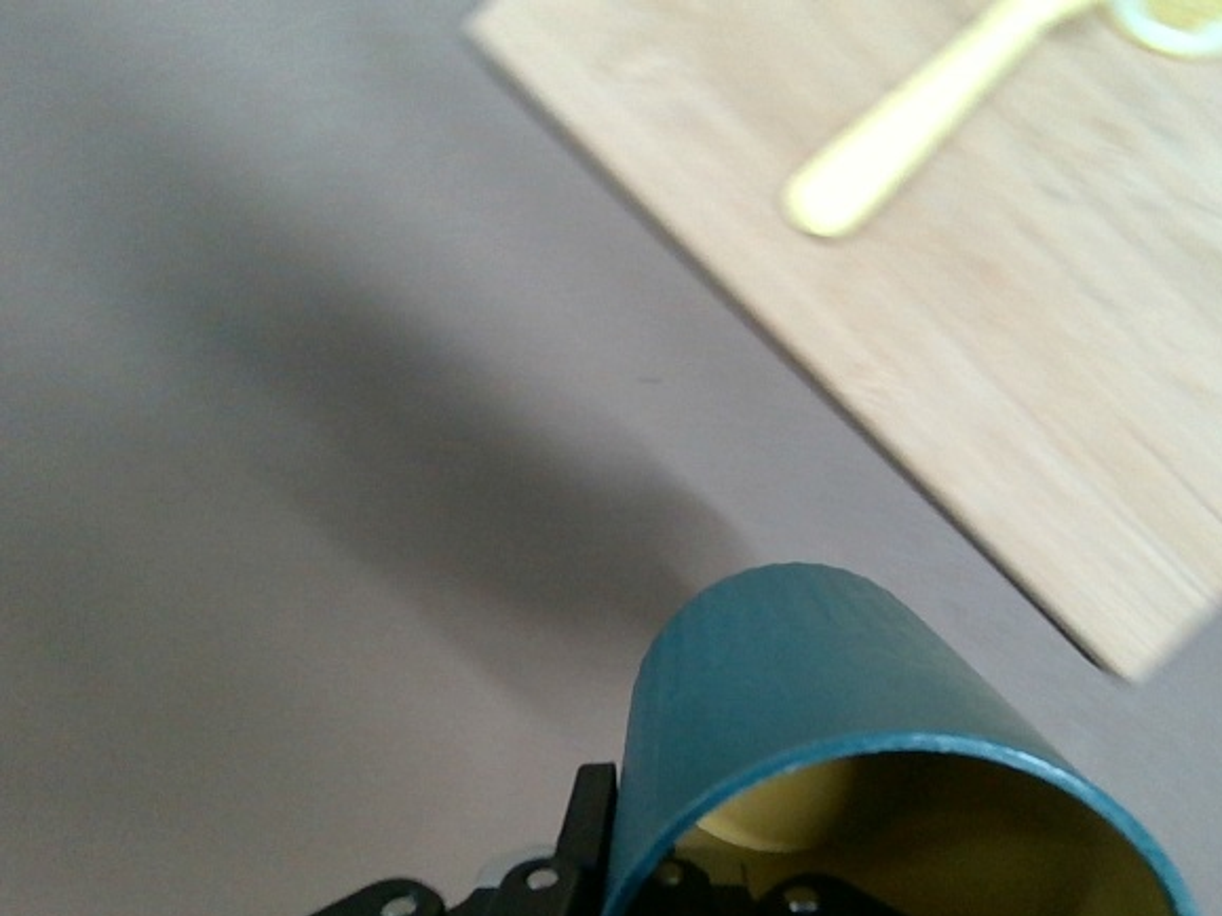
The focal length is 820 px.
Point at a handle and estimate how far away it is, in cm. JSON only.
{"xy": [832, 195], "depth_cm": 27.9}
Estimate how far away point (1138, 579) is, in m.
0.29
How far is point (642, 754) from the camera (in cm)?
13.5
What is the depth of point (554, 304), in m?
0.29
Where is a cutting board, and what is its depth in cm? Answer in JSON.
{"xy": [1090, 326], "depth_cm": 28.1}
